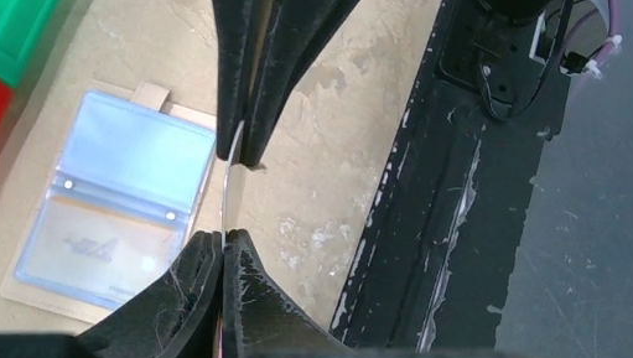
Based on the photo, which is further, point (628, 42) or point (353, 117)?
point (628, 42)

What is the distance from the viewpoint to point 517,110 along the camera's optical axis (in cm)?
44.0

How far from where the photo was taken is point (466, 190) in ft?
1.355

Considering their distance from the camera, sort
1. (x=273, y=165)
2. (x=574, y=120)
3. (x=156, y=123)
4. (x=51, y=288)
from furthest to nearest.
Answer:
(x=574, y=120) → (x=273, y=165) → (x=156, y=123) → (x=51, y=288)

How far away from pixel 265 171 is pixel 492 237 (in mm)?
172

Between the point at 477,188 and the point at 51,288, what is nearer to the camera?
the point at 51,288

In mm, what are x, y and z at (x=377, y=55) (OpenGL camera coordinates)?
(47, 101, -435)

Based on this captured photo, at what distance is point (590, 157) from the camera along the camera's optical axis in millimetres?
453

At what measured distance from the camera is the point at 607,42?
481 millimetres

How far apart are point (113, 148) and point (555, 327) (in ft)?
1.105

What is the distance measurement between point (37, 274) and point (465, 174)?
0.309 metres

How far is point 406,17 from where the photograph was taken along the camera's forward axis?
0.452 meters

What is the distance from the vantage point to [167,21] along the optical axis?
0.393 m

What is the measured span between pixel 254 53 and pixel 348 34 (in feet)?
1.012

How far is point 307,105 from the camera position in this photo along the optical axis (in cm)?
40.7

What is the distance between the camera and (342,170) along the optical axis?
40.1 cm

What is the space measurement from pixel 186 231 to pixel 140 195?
0.039 m

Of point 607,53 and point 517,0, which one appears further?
point 607,53

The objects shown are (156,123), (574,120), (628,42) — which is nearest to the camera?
(156,123)

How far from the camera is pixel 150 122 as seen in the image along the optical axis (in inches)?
13.98

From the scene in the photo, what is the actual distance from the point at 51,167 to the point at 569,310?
1.251 ft

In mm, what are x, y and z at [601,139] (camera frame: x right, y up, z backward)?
(229, 33, -461)

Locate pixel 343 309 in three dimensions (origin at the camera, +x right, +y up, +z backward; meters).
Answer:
(0.017, -0.088, -0.372)
